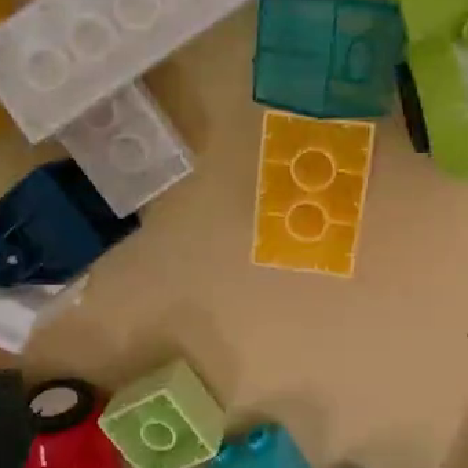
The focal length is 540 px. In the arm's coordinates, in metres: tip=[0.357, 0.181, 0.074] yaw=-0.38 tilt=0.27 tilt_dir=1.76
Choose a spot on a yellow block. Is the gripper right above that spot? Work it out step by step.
Yellow block: pixel (314, 168)
Going straight down, the gripper lands at: (328, 258)
Gap right in the picture ~ -0.004 m
Gap up in the picture ~ 0.028 m
Picture right, in the arm's axes = (cos(yaw), sin(yaw)) = (cos(-0.38), sin(-0.38)) = (0.929, -0.371)
Picture up, in the arm's axes = (-sin(yaw), cos(yaw)) = (0.371, 0.929)
Move = gap right * picture right + gap up * picture up = -0.004 * (0.929, -0.371) + 0.028 * (0.371, 0.929) = (0.007, 0.027) m
New position = tip + move = (0.357, 0.181) + (0.007, 0.027) = (0.364, 0.208) m
Length of the move = sqrt(0.007**2 + 0.027**2) = 0.028 m
Lined up (within 0.02 m)? 0.028 >= 0.02, so no
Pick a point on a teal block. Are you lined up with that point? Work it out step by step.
Teal block: pixel (329, 51)
Going straight down, the gripper lands at: (328, 258)
Gap right in the picture ~ 0.000 m
Gap up in the picture ~ 0.061 m
Picture right, in the arm's axes = (cos(yaw), sin(yaw)) = (cos(-0.38), sin(-0.38)) = (0.929, -0.371)
Picture up, in the arm's axes = (-sin(yaw), cos(yaw)) = (0.371, 0.929)
Move = gap right * picture right + gap up * picture up = 0.000 * (0.929, -0.371) + 0.061 * (0.371, 0.929) = (0.023, 0.057) m
New position = tip + move = (0.357, 0.181) + (0.023, 0.057) = (0.380, 0.238) m
Length of the move = sqrt(0.023**2 + 0.057**2) = 0.061 m
Lined up (within 0.02 m)? 0.061 >= 0.02, so no
